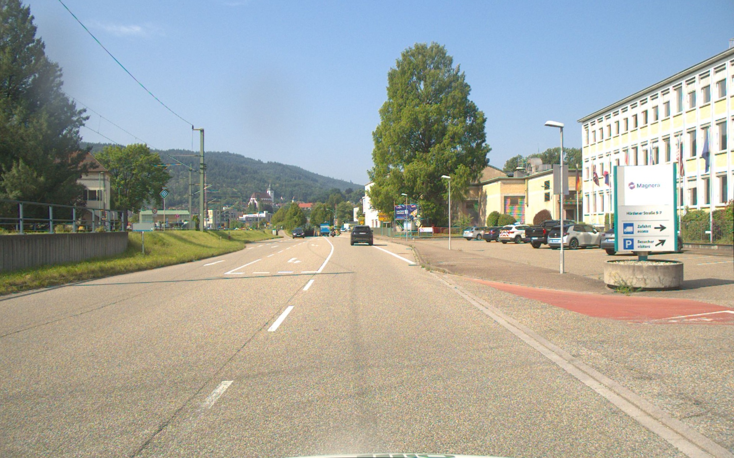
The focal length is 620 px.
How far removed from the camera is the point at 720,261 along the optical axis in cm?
2362

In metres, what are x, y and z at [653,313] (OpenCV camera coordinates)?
(4.93, 1.47, 10.83)

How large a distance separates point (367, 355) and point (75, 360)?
3.40 meters

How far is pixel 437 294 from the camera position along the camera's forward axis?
47.1 ft

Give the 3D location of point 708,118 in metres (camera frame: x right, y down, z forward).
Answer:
(22.67, -6.91, 41.65)

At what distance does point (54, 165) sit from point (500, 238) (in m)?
40.7

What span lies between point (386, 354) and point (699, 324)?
526 cm

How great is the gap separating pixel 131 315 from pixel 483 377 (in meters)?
6.97

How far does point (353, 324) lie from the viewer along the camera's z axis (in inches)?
386

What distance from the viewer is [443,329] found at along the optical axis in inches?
371

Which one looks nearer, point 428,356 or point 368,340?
point 428,356

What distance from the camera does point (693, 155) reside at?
43.8 metres

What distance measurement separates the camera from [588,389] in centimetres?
597

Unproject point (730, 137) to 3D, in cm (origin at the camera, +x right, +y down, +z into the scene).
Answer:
(2275, -533, 3927)

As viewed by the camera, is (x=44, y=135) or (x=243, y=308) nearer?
(x=243, y=308)

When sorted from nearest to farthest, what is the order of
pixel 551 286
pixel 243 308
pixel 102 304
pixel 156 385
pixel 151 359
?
1. pixel 156 385
2. pixel 151 359
3. pixel 243 308
4. pixel 102 304
5. pixel 551 286

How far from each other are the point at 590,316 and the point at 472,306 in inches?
101

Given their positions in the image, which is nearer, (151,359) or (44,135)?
(151,359)

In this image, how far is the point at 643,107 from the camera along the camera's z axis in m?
51.1

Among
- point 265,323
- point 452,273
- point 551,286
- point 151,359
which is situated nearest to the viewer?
point 151,359

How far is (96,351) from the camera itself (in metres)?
7.61

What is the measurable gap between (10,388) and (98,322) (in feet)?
15.0

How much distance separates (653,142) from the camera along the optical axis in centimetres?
4943
